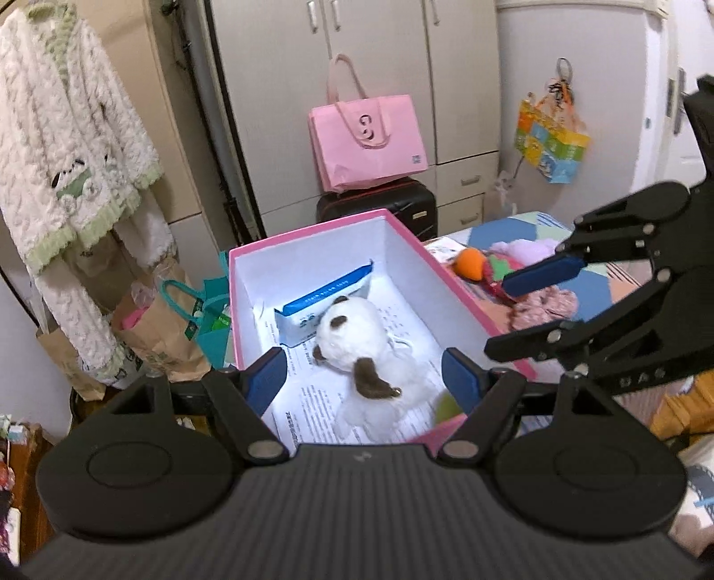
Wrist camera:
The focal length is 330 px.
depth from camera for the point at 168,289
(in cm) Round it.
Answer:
91 centimeters.
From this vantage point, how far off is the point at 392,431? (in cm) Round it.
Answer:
30 centimeters.
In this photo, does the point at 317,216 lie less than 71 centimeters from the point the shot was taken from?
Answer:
No.
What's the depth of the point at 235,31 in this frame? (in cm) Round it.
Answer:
71 centimeters.
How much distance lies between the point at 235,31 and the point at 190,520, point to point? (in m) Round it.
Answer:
1.05 meters.
